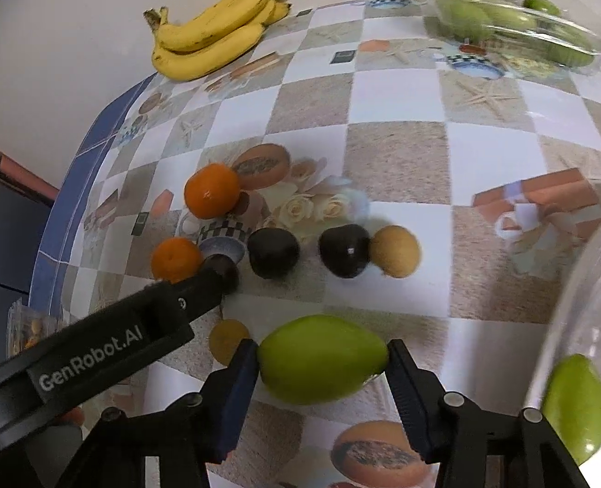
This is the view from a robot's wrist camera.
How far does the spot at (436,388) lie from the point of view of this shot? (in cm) 7
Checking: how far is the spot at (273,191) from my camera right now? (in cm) 19
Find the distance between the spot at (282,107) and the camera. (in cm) 22
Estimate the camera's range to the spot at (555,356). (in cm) 7
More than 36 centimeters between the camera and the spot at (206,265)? no
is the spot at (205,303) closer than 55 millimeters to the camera no
